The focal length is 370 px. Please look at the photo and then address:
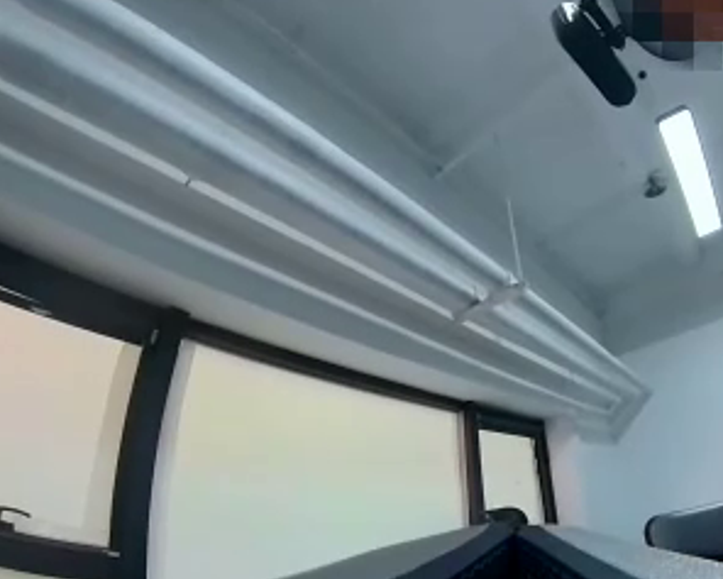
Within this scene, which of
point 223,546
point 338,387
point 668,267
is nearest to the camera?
point 223,546

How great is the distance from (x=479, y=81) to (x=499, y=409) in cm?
213.9

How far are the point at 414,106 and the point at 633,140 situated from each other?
4.992 feet

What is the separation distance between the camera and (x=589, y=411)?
2.636 m

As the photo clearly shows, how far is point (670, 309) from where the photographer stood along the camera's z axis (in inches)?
107.00

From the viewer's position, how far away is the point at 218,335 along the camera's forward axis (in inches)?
62.60

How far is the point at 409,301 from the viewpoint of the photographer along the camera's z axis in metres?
1.734

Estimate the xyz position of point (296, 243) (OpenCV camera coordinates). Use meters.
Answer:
(-0.246, -0.175, 1.494)

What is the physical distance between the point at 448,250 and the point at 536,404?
61.99 inches

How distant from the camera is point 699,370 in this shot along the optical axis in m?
2.229

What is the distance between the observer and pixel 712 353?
2189 mm

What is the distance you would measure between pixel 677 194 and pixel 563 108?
4.263 feet

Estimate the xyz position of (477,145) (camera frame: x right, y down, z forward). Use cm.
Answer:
(66.6, -92.1, 219.9)

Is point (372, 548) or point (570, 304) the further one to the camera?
point (570, 304)

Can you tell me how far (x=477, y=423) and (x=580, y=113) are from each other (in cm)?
215.2

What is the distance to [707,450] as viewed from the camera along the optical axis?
189.0 centimetres

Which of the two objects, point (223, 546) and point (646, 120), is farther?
point (646, 120)

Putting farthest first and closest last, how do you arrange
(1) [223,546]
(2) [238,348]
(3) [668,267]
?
1. (3) [668,267]
2. (2) [238,348]
3. (1) [223,546]

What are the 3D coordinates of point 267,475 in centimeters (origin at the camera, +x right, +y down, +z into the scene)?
(-42.1, 72.7, 146.7)

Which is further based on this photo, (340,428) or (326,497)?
(340,428)

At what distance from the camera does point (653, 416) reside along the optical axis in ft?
8.029

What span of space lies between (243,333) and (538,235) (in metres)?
2.433

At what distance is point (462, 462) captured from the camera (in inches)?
79.15
